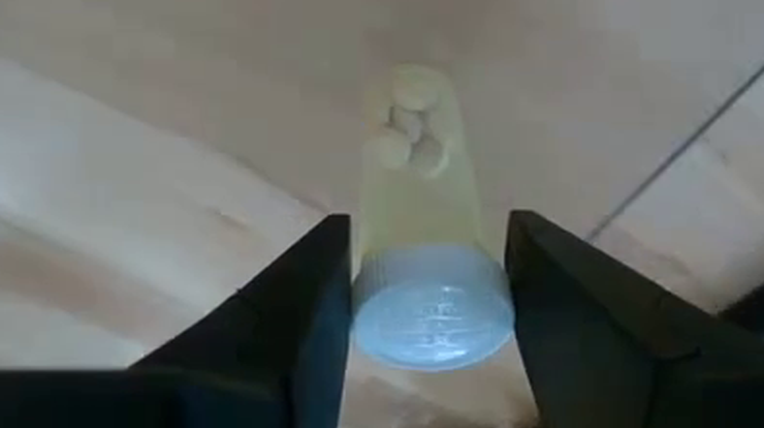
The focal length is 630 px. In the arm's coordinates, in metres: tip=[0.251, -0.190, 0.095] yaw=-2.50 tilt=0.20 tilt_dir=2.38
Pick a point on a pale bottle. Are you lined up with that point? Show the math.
Pale bottle: pixel (421, 246)
Where the gripper would land: (427, 240)
Gap right in the image: about -0.002 m
Gap up in the image: about 0.007 m
Image right, in the arm's axes = (cos(yaw), sin(yaw)) = (cos(-2.50), sin(-2.50)) = (-0.801, -0.598)
Image up, in the arm's axes = (-sin(yaw), cos(yaw)) = (0.598, -0.801)
Move = gap right * image right + gap up * image up = -0.002 * (-0.801, -0.598) + 0.007 * (0.598, -0.801) = (0.006, -0.004) m
New position = tip + move = (0.251, -0.190) + (0.006, -0.004) = (0.257, -0.194) m
Distance to move = sqrt(0.006^2 + (-0.004)^2) = 0.007 m
Lined up (within 0.02 m)? 0.007 < 0.02, so yes
